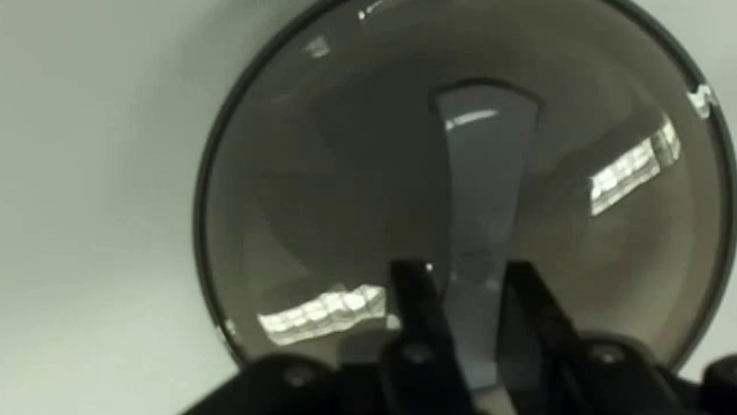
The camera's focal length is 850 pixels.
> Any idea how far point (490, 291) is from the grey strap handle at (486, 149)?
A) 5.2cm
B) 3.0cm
B
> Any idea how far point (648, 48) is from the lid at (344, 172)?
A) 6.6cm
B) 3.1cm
A
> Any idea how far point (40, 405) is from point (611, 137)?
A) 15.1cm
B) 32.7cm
A
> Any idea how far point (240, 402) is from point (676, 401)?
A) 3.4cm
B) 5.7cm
B
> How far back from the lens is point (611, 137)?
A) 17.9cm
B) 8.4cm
A
